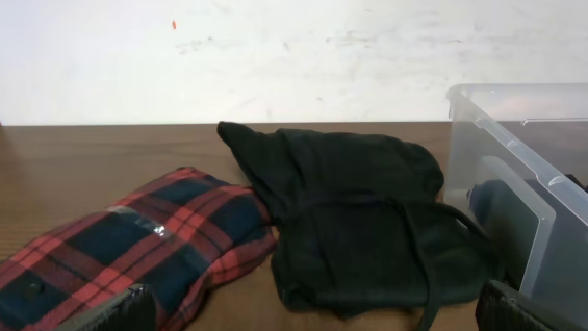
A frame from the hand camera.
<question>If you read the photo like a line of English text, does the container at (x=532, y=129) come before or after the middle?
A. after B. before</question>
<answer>A</answer>
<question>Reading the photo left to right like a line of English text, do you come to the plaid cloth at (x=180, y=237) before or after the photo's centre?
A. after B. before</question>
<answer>B</answer>
